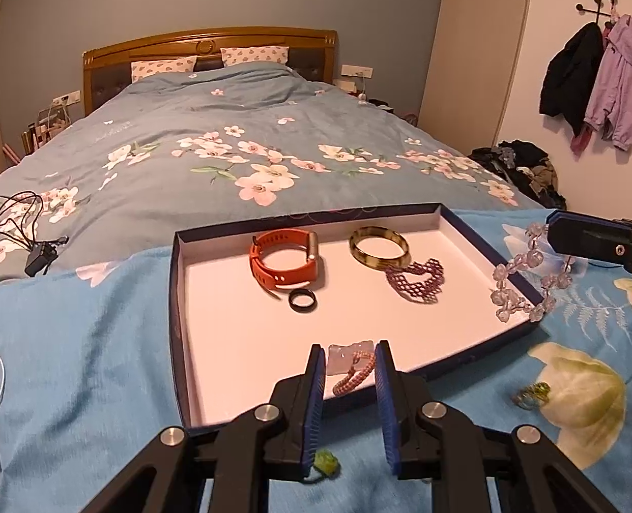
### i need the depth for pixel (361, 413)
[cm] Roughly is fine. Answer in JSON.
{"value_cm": 18}

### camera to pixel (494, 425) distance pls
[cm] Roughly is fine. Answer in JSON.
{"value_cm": 17}

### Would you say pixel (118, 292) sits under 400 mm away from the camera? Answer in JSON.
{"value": true}

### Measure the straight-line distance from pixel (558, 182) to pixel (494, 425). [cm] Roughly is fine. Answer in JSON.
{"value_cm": 178}

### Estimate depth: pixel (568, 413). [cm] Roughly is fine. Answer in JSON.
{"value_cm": 16}

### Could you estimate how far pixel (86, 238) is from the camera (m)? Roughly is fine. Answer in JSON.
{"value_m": 0.40}

